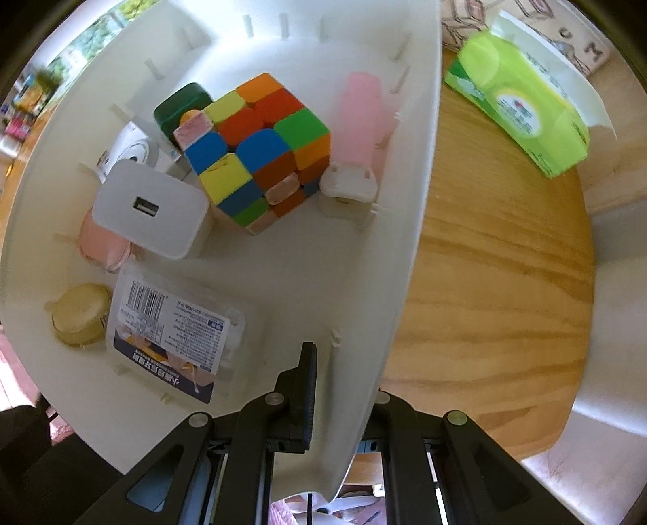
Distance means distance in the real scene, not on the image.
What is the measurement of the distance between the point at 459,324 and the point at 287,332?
0.11 m

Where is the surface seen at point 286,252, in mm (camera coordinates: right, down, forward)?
(-22, -16, 133)

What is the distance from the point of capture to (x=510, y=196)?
151 mm

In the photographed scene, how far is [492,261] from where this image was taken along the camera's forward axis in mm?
146

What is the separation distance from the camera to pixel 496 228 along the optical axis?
148mm

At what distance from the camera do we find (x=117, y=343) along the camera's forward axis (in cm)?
11.4

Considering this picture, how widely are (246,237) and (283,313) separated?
0.05 metres

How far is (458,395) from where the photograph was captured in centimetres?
14.0

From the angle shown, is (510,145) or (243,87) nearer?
(243,87)

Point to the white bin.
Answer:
[420,161]

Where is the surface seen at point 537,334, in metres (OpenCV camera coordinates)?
(0.170, 0.042, 0.147)

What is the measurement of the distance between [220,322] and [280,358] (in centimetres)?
3.7

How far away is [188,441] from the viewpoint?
0.174 feet

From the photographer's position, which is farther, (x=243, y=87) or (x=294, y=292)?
(x=294, y=292)

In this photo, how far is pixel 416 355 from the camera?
0.14m

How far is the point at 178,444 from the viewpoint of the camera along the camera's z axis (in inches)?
2.00

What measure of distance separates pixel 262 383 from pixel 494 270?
6.55 inches

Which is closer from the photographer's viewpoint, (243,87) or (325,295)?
(243,87)

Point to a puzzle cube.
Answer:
[259, 149]
